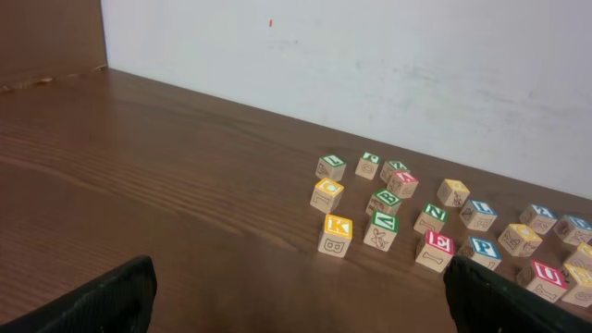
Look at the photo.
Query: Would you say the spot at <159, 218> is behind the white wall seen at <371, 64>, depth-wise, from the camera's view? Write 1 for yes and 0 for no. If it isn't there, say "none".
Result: 0
